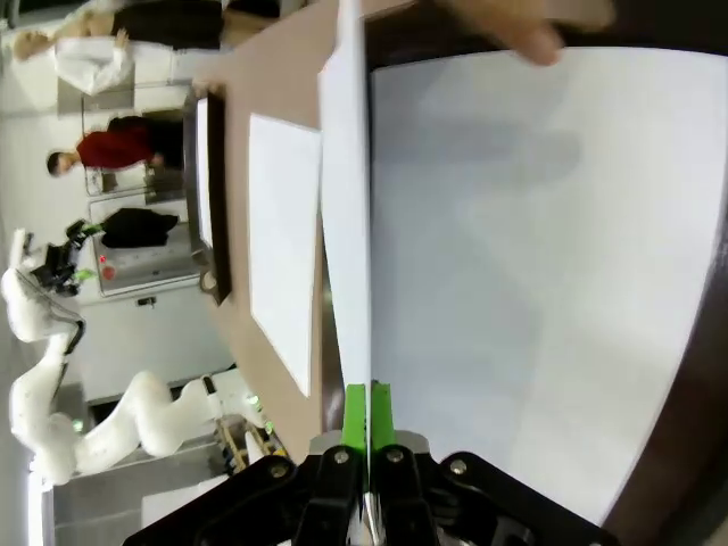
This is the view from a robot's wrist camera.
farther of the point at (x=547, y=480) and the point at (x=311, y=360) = The point at (x=311, y=360)
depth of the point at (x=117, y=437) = 867 millimeters
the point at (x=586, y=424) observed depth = 154 millimeters
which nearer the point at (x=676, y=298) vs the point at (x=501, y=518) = The point at (x=501, y=518)
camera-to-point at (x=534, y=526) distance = 75 millimeters
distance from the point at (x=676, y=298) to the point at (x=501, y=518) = 97 millimeters
